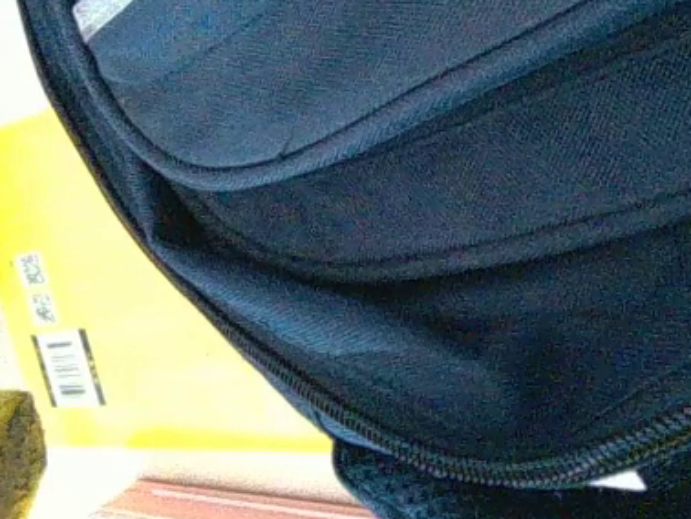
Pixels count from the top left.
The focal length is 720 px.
The bag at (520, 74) right of the gripper? Answer yes or no. Yes.
Give the along-axis distance from the fingertip plane to the bag. Approx. 4.9 cm.
